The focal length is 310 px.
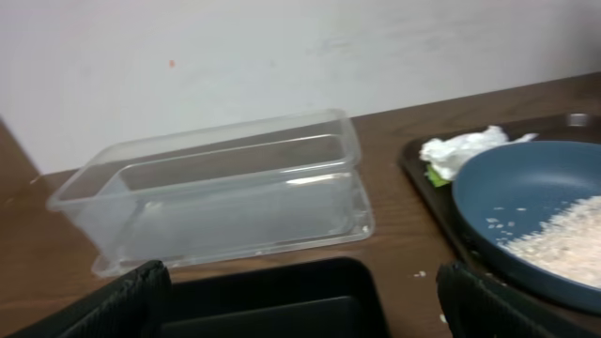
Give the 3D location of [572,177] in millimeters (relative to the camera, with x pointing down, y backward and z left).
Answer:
(9, -322, -287)

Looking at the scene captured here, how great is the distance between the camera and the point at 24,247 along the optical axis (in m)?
0.42

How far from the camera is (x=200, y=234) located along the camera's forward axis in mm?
334

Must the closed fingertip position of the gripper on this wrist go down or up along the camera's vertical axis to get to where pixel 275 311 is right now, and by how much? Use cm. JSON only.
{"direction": "down", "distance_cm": 9.1}

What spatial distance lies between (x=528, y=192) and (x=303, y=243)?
0.826 feet

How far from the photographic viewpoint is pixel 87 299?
69 mm

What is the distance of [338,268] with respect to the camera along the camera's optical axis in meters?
0.25

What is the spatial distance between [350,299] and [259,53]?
44.0 centimetres

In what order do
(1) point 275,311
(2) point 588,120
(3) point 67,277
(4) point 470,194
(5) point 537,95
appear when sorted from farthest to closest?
1. (5) point 537,95
2. (2) point 588,120
3. (3) point 67,277
4. (4) point 470,194
5. (1) point 275,311

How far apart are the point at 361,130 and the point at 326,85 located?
110 mm

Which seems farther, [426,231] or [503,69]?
[503,69]

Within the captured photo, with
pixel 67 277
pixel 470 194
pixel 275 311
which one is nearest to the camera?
pixel 275 311

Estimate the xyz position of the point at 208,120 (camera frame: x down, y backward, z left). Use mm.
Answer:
(-96, -597, 186)

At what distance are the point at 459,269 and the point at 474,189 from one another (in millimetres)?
278

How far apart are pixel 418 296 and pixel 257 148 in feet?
0.82

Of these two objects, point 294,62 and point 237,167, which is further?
point 294,62

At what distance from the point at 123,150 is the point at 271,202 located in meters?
0.24

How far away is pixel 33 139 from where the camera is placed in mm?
593

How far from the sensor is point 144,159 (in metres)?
0.40

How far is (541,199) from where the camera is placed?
32.1cm

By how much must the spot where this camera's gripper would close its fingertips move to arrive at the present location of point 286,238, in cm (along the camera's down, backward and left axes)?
(4.2, -24.2, 1.7)

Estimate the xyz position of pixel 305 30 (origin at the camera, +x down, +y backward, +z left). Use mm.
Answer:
(-242, -529, -5)

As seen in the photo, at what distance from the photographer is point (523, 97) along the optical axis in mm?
560

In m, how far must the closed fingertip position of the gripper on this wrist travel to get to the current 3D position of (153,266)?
0.04

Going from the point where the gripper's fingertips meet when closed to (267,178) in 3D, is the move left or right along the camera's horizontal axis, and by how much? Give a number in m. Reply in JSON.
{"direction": "left", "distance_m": 0.031}

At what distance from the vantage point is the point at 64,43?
1.686 feet

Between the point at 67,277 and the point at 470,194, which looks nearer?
the point at 470,194
